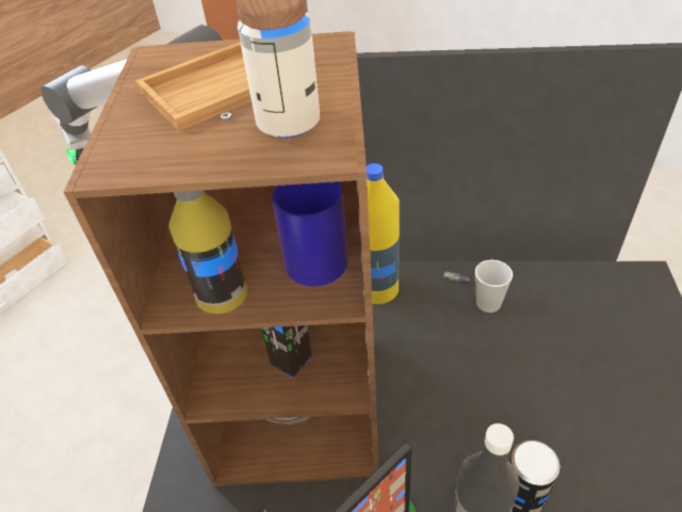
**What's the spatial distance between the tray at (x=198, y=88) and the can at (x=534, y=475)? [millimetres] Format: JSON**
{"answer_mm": 670}

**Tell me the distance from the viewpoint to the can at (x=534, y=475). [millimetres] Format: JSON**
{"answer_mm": 829}

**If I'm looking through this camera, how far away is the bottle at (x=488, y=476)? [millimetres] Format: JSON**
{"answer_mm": 721}

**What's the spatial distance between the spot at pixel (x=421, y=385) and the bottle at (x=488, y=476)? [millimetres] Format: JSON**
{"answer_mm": 363}

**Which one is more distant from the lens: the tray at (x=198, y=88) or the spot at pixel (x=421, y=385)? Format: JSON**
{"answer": "spot at pixel (x=421, y=385)"}

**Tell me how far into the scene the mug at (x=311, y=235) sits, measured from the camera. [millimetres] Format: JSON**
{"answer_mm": 650}

